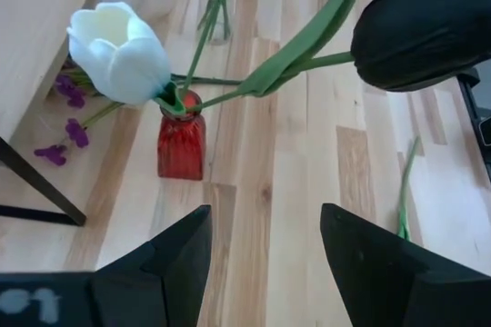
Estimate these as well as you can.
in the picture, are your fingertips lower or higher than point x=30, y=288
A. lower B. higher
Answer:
B
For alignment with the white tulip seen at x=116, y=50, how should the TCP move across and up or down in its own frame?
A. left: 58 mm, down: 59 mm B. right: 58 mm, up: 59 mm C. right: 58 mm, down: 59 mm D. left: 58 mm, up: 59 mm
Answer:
D
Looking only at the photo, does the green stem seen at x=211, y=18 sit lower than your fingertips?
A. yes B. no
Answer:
B
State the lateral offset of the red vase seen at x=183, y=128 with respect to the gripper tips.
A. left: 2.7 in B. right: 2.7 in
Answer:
A
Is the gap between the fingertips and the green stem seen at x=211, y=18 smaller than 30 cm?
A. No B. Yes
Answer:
A
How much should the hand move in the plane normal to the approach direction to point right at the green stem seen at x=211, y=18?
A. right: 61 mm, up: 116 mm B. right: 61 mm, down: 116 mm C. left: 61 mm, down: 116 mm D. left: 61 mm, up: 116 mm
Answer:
D
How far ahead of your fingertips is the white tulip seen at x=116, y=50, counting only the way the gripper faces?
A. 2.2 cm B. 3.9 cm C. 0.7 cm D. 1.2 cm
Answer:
A
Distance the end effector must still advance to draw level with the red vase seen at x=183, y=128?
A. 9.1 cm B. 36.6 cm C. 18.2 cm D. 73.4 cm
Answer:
C
